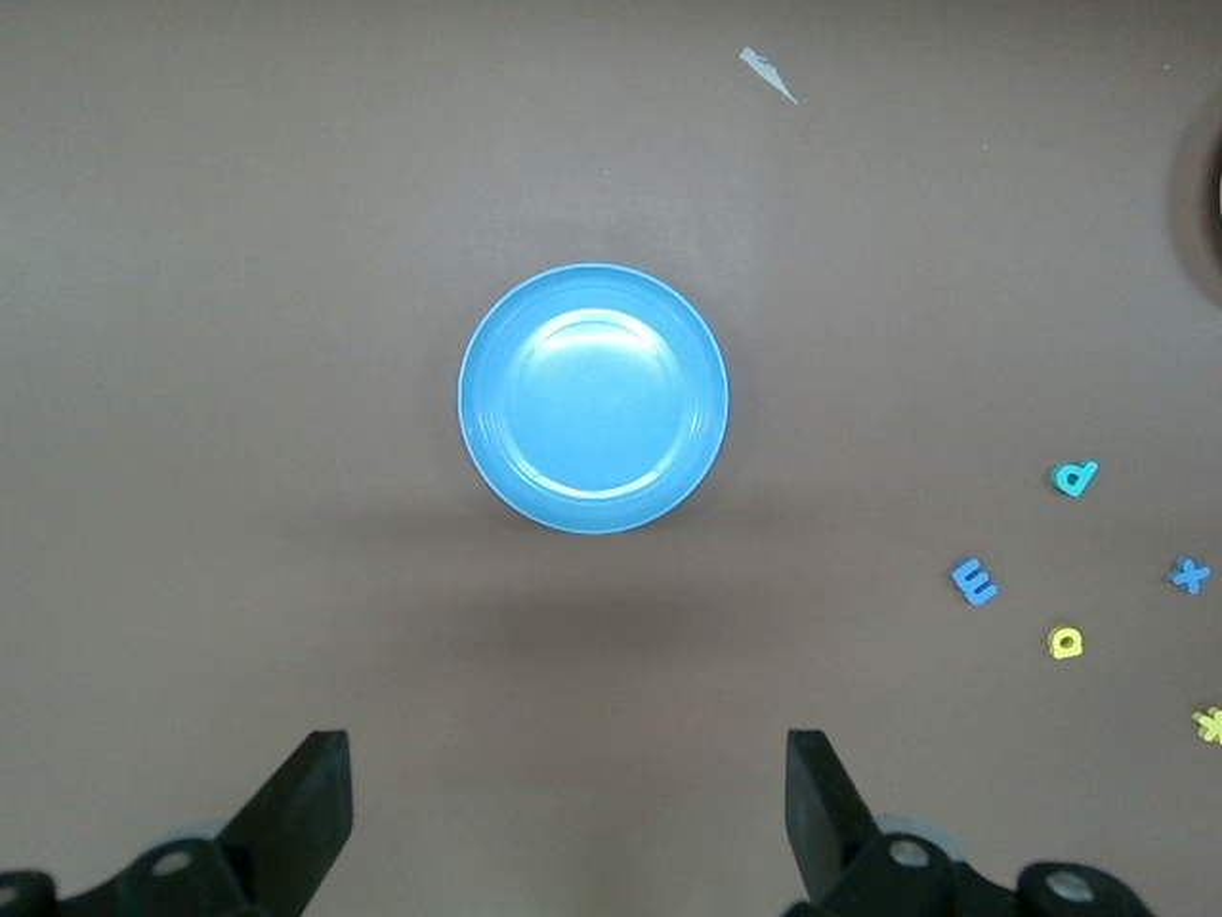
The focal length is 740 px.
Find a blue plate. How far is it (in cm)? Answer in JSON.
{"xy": [596, 398], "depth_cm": 55.9}
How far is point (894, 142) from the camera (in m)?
0.544
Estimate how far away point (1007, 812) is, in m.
0.624
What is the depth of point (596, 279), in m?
0.535
